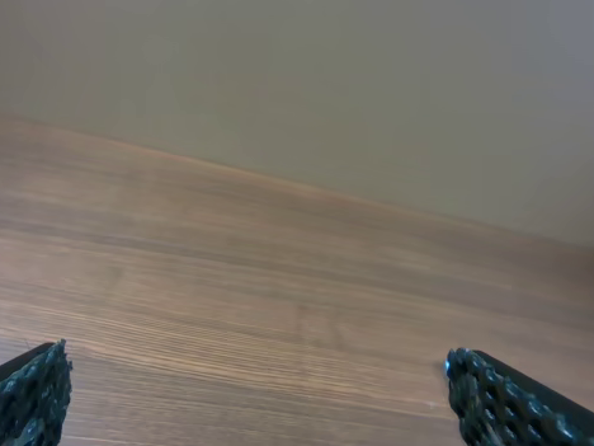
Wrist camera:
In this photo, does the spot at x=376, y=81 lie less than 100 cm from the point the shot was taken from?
yes
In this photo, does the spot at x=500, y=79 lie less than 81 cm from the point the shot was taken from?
yes
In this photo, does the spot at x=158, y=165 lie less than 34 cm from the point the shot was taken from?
no
